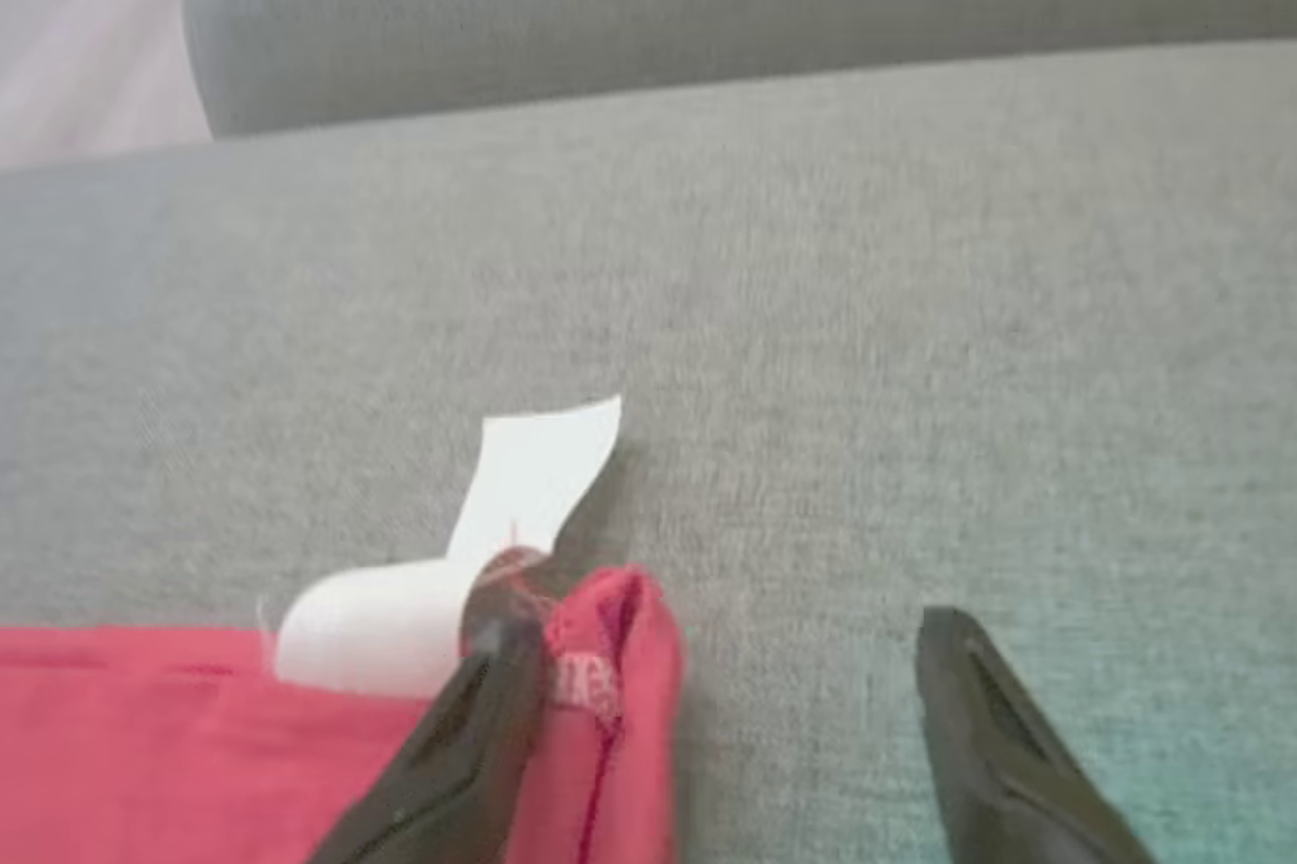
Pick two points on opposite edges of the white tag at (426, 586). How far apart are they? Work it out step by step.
Actual size ≈ 6.1 cm
Opposite edges: (321, 686), (620, 405)
Size in the image = √((620 − 321)² + (686 − 405)²) = 410 px
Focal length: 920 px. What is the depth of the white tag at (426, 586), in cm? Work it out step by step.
Distance = focal length × actual size / size in the image = 920 × 6.1 / 410 = 13.7 cm
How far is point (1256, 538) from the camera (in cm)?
11.9
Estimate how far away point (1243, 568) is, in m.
0.12
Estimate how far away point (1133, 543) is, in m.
0.12
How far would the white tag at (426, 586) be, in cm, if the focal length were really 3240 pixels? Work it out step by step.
Distance = focal length × actual size / size in the image = 3240 × 6.1 / 410 = 48.2 cm
